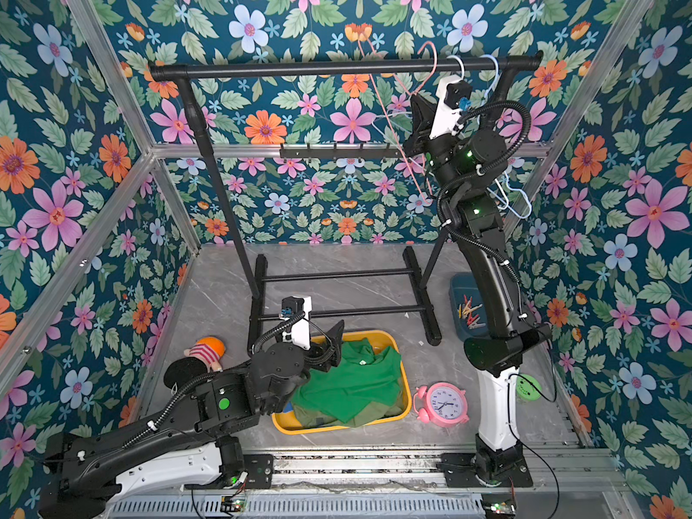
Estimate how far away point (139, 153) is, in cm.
92.7
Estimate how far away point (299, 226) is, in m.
1.200
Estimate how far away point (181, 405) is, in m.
0.458
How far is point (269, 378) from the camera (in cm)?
43.2
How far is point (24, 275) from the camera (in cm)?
59.0
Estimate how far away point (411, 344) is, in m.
0.966
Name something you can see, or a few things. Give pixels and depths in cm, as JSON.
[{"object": "pink alarm clock", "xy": [434, 404], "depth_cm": 83.1}]
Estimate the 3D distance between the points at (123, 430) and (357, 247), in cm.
95.5
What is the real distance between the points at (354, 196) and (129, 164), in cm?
68.4
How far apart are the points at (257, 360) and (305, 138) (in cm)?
71.9
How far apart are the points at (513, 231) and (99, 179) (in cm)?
131.0
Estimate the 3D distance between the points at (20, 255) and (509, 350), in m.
0.873
